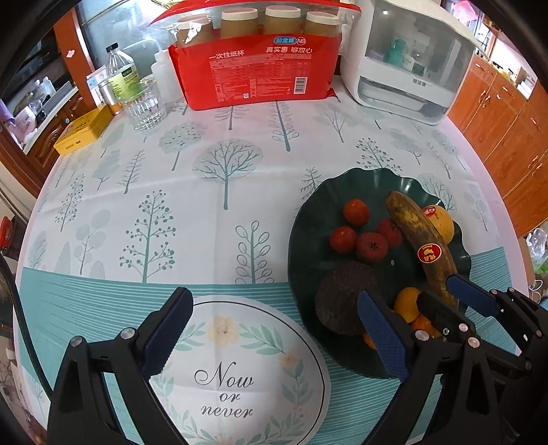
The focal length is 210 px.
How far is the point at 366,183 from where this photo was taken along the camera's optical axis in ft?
0.775

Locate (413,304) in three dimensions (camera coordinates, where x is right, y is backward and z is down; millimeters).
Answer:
(134, -160, 69)

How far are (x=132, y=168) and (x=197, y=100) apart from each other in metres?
0.170

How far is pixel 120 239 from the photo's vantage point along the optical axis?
0.227 metres

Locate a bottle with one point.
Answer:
(120, 75)

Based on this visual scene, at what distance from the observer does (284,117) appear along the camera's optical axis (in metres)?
0.323

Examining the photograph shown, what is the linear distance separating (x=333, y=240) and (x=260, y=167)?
140mm

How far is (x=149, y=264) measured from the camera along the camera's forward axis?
8.41 inches

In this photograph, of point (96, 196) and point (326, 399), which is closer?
point (326, 399)

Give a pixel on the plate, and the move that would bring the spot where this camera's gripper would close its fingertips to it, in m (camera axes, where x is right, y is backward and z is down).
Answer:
[308, 212], offset (0.037, -0.084, -0.055)

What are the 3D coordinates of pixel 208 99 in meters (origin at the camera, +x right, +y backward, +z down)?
(-0.117, -0.316, -0.242)

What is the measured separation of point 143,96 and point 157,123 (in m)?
0.068

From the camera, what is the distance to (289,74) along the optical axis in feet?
0.944

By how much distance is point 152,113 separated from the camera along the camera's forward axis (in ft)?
1.053

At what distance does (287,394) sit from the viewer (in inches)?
6.21

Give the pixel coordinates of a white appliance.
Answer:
[407,65]

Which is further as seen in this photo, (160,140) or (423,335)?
(160,140)

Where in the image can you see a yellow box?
[84, 130]

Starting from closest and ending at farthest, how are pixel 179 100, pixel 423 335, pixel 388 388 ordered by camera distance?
pixel 423 335 → pixel 388 388 → pixel 179 100

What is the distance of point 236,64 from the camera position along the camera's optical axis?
25.4 cm

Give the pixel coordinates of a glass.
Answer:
[145, 106]

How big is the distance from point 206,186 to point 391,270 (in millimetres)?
246
